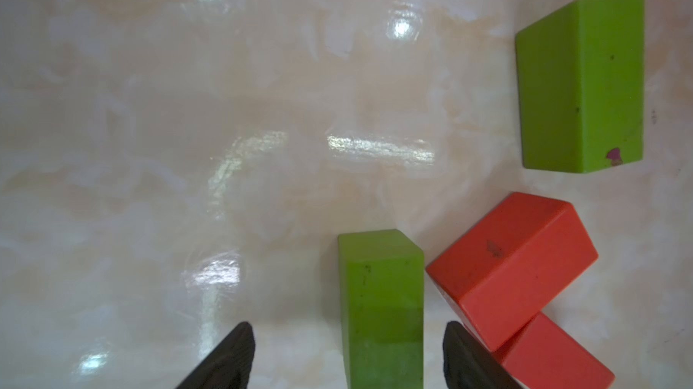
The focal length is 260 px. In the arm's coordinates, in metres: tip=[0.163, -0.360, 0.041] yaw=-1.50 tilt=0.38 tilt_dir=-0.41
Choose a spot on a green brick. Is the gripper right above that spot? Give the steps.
Green brick: at (381, 321)
Spot straight below the gripper: (351, 333)
Gap right in the image ≈ 0.010 m
Gap up in the image ≈ 0.007 m
Image right, in the arm's axes = (cos(yaw), sin(yaw)) = (cos(-1.50), sin(-1.50)) = (0.071, -0.997)
Image up, in the arm's axes = (-sin(yaw), cos(yaw)) = (0.997, 0.071)
Move = gap right * image right + gap up * image up = 0.010 * (0.071, -0.997) + 0.007 * (0.997, 0.071) = (0.008, -0.009) m
Goal = tip + move = (0.163, -0.360) + (0.008, -0.009) = (0.171, -0.369) m
Distance to move = sqrt(0.008^2 + (-0.009)^2) = 0.012 m
Lined up (within 0.02 m)? 0.012 < 0.02, so yes
